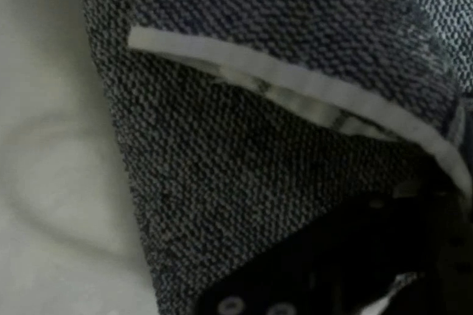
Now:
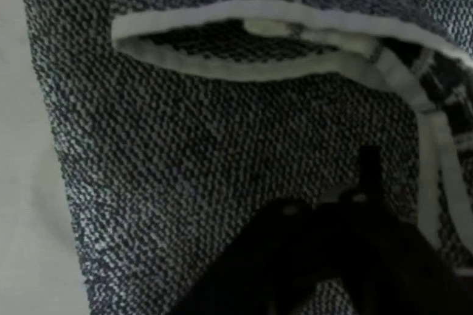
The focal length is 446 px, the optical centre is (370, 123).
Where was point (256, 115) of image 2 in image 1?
hidden
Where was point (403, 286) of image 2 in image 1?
on the gripper
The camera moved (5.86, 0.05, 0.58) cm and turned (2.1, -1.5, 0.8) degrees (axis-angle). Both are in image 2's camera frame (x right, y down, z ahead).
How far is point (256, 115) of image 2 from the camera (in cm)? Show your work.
In image 1: hidden, so can't triangulate
Estimated depth ~ 19.5 cm
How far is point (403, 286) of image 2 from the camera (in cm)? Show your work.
In image 1: it moves with the camera, so can't triangulate
Estimated depth ~ 8.4 cm
